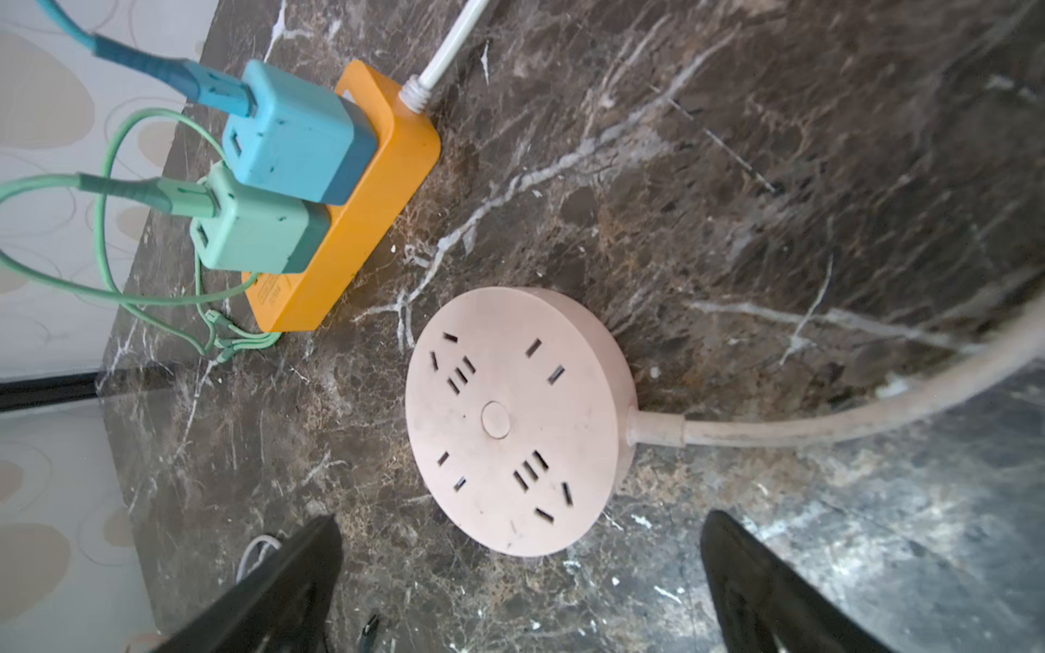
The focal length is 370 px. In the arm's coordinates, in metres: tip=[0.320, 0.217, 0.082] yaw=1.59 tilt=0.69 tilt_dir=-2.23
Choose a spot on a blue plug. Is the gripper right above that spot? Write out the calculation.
Blue plug: at (294, 135)
Spot straight below the gripper: (580, 468)
Error right in the picture ~ -0.102 m
Error up in the picture ~ 0.116 m
Picture right, in the arm's axes = (cos(yaw), sin(yaw)) = (cos(1.59), sin(1.59)) = (-0.019, 1.000)
Picture up, in the arm's axes = (-sin(yaw), cos(yaw)) = (-1.000, -0.019)
Move = error right * picture right + error up * picture up = -0.102 * (-0.019, 1.000) + 0.116 * (-1.000, -0.019) = (-0.114, -0.104) m
Goal = tip + move = (0.320, 0.217) + (-0.114, -0.104) = (0.206, 0.113) m
Distance to move = sqrt((-0.114)**2 + (-0.104)**2) = 0.154 m
Lined up (within 0.02 m)? 0.154 >= 0.02, so no
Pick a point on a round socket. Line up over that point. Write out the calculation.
Round socket: at (515, 418)
Spot straight below the gripper: (580, 468)
Error right in the picture ~ -0.027 m
Error up in the picture ~ 0.014 m
Picture right, in the arm's axes = (cos(yaw), sin(yaw)) = (cos(1.59), sin(1.59)) = (-0.019, 1.000)
Picture up, in the arm's axes = (-sin(yaw), cos(yaw)) = (-1.000, -0.019)
Move = error right * picture right + error up * picture up = -0.027 * (-0.019, 1.000) + 0.014 * (-1.000, -0.019) = (-0.013, -0.027) m
Goal = tip + move = (0.320, 0.217) + (-0.013, -0.027) = (0.307, 0.190) m
Distance to move = sqrt((-0.013)**2 + (-0.027)**2) = 0.030 m
Lined up to begin with (within 0.02 m)? 0.030 >= 0.02, so no
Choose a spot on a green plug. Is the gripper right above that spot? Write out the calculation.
Green plug: at (254, 237)
Spot straight below the gripper: (580, 468)
Error right in the picture ~ -0.144 m
Error up in the picture ~ 0.083 m
Picture right, in the arm's axes = (cos(yaw), sin(yaw)) = (cos(1.59), sin(1.59)) = (-0.019, 1.000)
Picture up, in the arm's axes = (-sin(yaw), cos(yaw)) = (-1.000, -0.019)
Move = error right * picture right + error up * picture up = -0.144 * (-0.019, 1.000) + 0.083 * (-1.000, -0.019) = (-0.080, -0.146) m
Goal = tip + move = (0.320, 0.217) + (-0.080, -0.146) = (0.240, 0.071) m
Distance to move = sqrt((-0.080)**2 + (-0.146)**2) = 0.166 m
Lined up (within 0.02 m)? 0.166 >= 0.02, so no
